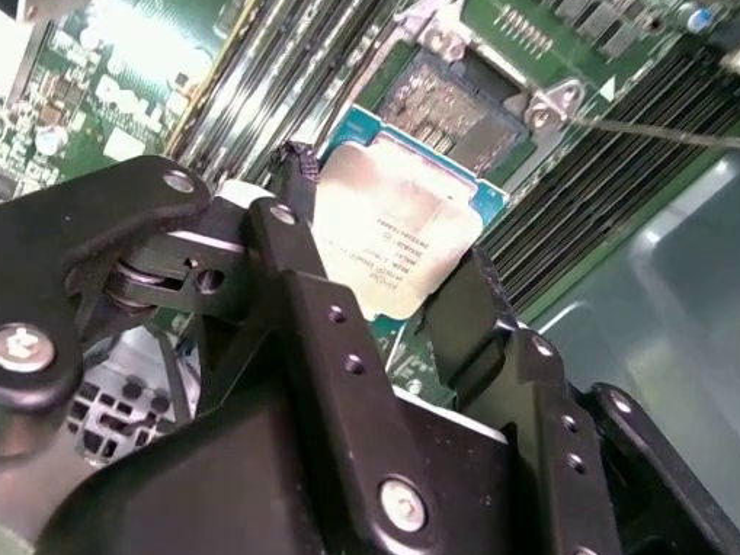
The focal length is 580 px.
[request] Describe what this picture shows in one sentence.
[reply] A black robotic gripper holds a silvery computer processor above a green circuit board, near an exposed socket and rows of memory slots.
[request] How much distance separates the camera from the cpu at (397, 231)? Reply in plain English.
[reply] The image puts the cpu at (397, 231) at a depth of 14.9 centimeters.
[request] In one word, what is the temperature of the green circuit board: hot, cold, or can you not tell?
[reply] Unknown
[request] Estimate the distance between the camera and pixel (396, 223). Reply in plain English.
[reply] The z-distance from the camera to pixel (396, 223) is 14.7 centimeters.
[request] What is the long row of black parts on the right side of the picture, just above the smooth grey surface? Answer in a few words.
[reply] Black memory slots
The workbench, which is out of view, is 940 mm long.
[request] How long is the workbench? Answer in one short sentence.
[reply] The workbench is 940 mm long.
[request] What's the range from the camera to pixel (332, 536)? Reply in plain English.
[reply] In this image, the depth of pixel (332, 536) is roughly 6.2 centimeters.
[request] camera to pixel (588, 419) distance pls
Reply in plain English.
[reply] Seen from the camera, pixel (588, 419) lies at a depth of 10.4 centimeters.
